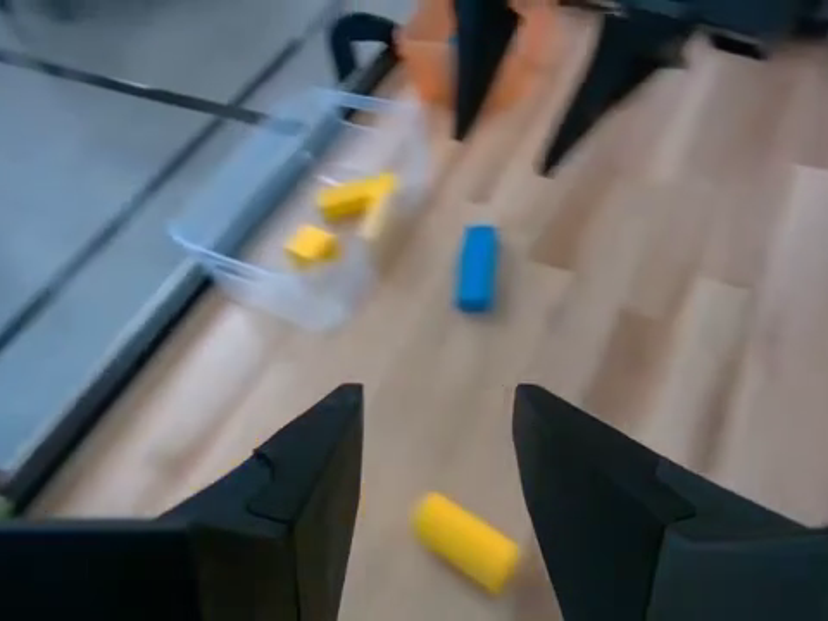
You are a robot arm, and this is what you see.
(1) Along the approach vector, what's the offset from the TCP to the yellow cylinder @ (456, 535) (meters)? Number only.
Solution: 0.158
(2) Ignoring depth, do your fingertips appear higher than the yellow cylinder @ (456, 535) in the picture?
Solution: yes
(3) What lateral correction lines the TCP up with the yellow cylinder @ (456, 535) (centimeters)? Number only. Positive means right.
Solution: 2.3
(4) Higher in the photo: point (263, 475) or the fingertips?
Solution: the fingertips
